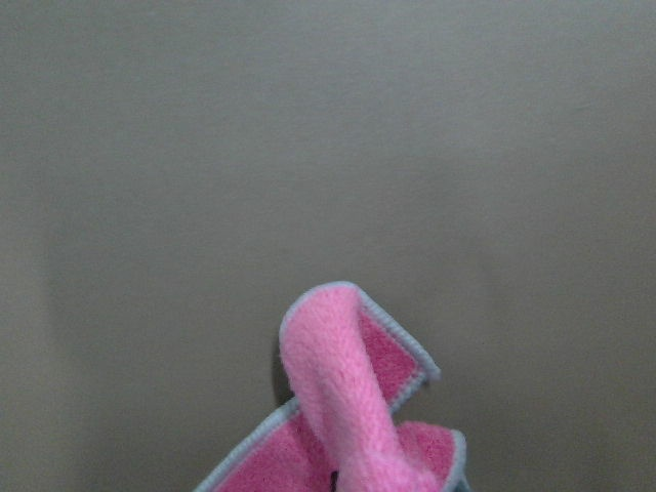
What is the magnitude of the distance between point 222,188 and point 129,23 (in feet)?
0.22

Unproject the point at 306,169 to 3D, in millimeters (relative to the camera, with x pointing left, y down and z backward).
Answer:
(8, -28, -179)

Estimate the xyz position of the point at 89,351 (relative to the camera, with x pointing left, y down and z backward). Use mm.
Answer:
(91, 40, -179)

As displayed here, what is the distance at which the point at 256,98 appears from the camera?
6.90 inches

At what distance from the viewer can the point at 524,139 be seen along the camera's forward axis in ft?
0.61

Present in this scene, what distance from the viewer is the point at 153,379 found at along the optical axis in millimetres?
182

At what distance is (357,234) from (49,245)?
11.4 centimetres

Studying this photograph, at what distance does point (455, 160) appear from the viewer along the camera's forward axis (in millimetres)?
183

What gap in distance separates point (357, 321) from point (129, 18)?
136mm

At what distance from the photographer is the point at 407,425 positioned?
0.595ft

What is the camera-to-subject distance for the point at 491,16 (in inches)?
7.05

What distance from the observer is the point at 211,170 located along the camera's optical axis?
17.7cm

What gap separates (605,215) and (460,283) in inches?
2.54

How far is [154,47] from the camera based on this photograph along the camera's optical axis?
0.17 m

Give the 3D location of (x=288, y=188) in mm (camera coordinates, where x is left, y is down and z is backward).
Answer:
(15, -21, -179)

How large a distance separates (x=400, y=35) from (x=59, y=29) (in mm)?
123

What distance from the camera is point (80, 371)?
180 mm

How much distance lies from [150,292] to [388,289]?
0.09m
